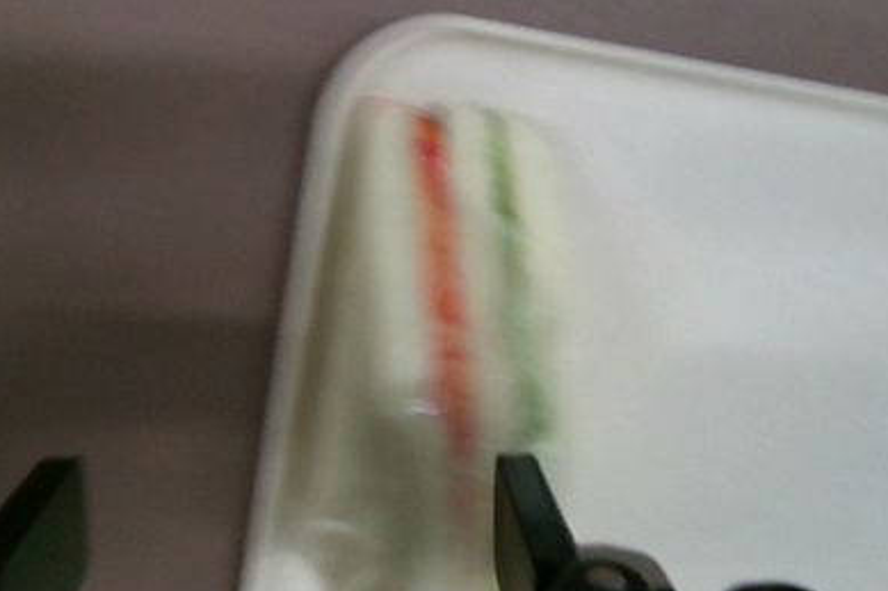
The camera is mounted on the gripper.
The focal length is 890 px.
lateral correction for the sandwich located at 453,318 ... right
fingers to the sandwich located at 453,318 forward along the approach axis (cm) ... 5.9
